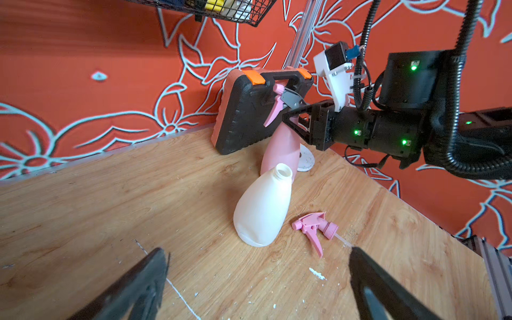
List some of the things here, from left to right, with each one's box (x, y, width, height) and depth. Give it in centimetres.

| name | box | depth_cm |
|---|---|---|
| black orange tool case | [211, 68, 102, 87] | 33.3 |
| white plastic bottle | [233, 163, 60, 84] | 26.3 |
| pink spray nozzle | [264, 83, 21, 44] | 34.5 |
| pink spray nozzle | [292, 212, 46, 46] | 35.1 |
| white round disc | [297, 144, 18, 28] | 51.3 |

